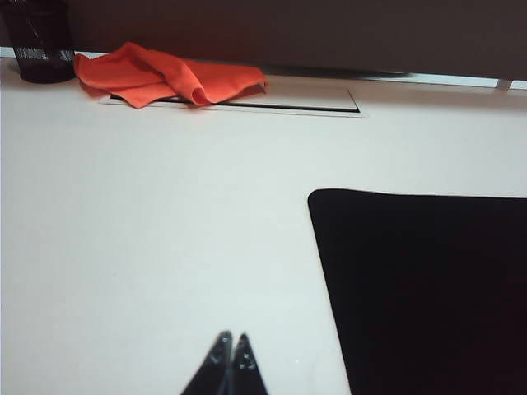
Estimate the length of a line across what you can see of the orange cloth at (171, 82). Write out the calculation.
Real span ~ 25.0 cm
Edge pixels: (74, 63), (235, 95)
Span in the image = sqrt((235 - 74)**2 + (95 - 63)**2) = 164 px
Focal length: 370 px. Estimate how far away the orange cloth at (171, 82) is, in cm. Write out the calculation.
Distance from the camera = focal length * real span / span in the image = 370 * 25.0 / 164 = 56.4 cm
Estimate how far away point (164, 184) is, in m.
0.398
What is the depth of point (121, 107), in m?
0.526
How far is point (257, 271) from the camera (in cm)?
31.7
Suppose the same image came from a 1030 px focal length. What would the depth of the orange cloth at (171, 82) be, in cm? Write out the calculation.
Distance from the camera = focal length * real span / span in the image = 1030 * 25.0 / 164 = 157.0 cm
